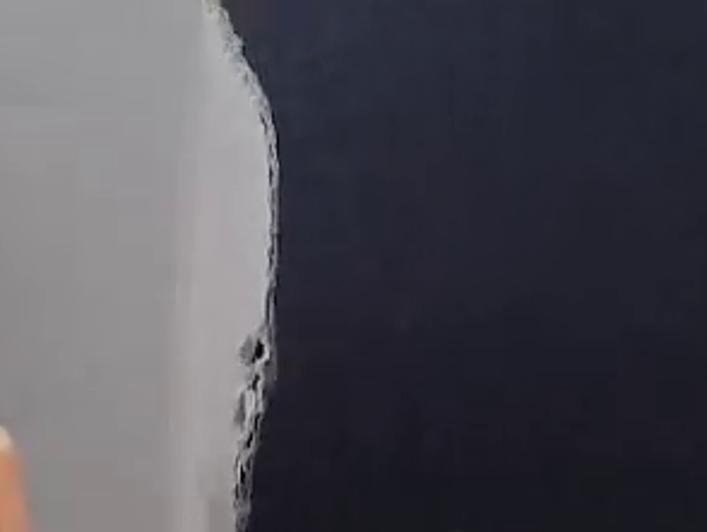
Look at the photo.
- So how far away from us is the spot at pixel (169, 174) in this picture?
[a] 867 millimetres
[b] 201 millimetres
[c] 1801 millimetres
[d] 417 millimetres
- [b]
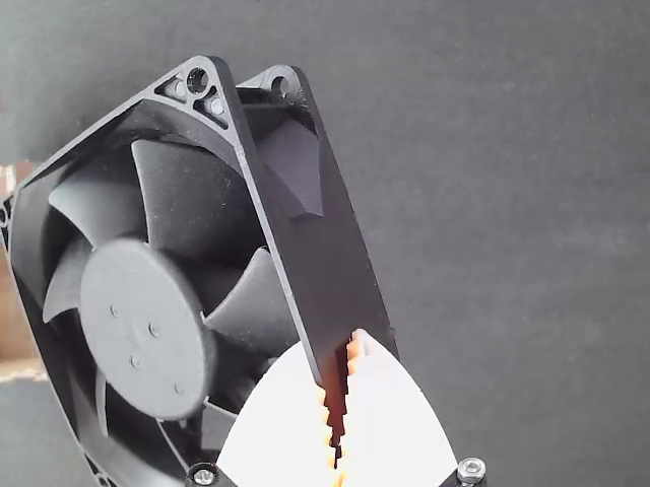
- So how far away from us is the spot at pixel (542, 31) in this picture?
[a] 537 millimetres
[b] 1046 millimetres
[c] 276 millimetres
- [c]
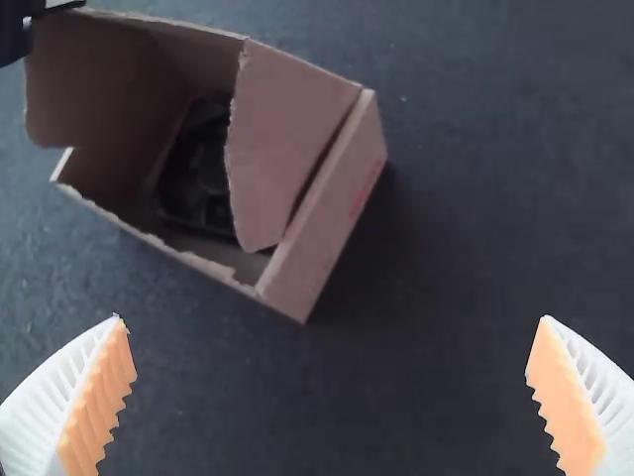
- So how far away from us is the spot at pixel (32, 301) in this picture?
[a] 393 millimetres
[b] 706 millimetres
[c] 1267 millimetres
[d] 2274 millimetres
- [a]
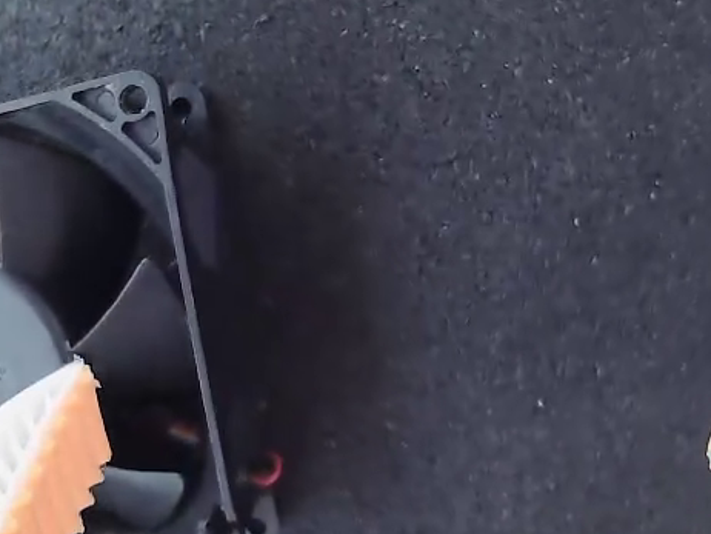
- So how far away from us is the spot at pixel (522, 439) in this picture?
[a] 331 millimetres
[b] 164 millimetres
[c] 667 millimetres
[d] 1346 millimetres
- [b]
